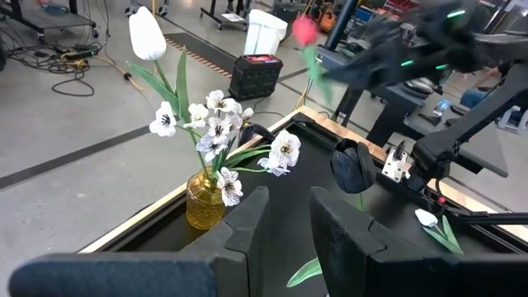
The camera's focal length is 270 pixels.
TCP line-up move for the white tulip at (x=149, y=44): left 0.127m, then up 0.065m
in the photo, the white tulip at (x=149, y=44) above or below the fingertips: above
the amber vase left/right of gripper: left
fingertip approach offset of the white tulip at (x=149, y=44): 0.188m
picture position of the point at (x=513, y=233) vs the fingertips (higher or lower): lower
